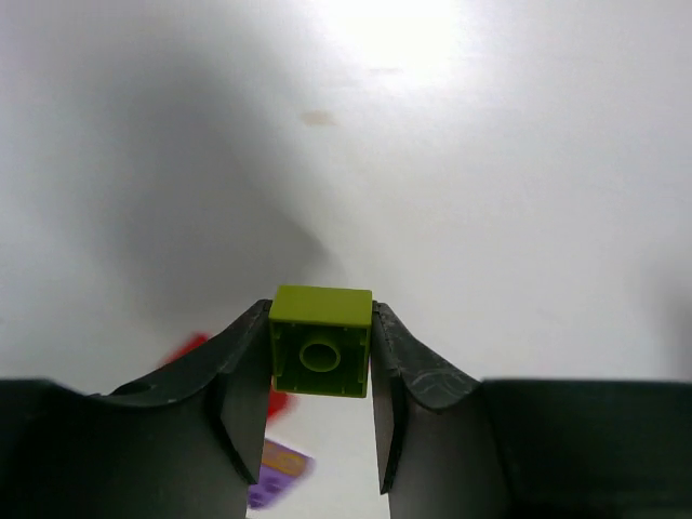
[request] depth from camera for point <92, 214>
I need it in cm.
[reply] roughly 16.9 centimetres
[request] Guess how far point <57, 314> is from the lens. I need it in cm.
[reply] roughly 18.6 centimetres
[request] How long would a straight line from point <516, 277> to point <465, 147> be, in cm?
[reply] roughly 7.7 centimetres
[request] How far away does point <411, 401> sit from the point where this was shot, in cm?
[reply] roughly 6.7 centimetres
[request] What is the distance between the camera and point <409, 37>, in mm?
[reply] roughly 156 millimetres
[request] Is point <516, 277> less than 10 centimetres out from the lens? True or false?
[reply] false
